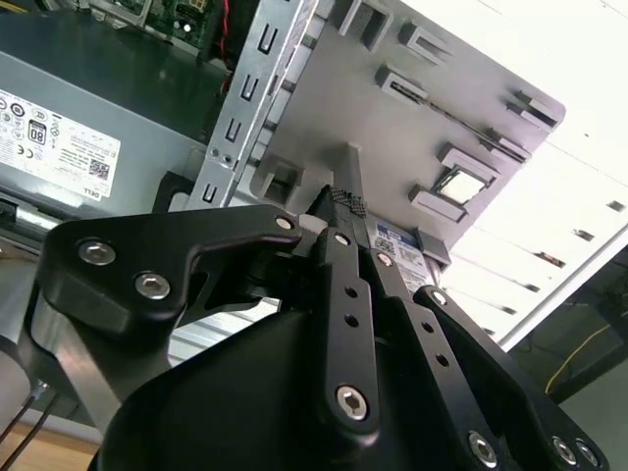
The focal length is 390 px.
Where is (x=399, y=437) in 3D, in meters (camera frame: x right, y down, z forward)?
(0.016, 0.037, 0.070)

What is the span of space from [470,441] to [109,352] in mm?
64

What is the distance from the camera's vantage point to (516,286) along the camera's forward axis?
0.45 m

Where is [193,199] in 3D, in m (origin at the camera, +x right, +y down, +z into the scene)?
(-0.063, -0.018, 0.208)

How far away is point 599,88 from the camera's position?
1.081 ft

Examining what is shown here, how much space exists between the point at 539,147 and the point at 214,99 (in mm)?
287

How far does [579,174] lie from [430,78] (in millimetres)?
181

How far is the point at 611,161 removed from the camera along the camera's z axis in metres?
0.36

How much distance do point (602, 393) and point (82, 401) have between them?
213.3cm

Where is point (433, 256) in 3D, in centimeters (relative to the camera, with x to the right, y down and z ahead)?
(11.7, 2.2, 37.5)

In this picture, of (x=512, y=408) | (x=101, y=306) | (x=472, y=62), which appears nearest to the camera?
(x=101, y=306)

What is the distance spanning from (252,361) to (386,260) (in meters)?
0.07

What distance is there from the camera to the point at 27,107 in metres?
0.20

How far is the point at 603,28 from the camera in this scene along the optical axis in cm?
30.5

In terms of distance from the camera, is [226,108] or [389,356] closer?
[389,356]

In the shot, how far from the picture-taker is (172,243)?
8.4 centimetres

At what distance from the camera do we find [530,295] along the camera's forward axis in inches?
17.79

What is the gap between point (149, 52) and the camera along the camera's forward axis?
0.901 ft

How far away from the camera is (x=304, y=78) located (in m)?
0.33

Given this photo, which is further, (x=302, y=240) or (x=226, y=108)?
(x=226, y=108)

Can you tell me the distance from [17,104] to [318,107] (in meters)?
0.22

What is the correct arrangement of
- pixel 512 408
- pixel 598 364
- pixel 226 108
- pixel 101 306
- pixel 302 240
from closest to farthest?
pixel 101 306, pixel 512 408, pixel 302 240, pixel 226 108, pixel 598 364

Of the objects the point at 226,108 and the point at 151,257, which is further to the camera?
the point at 226,108
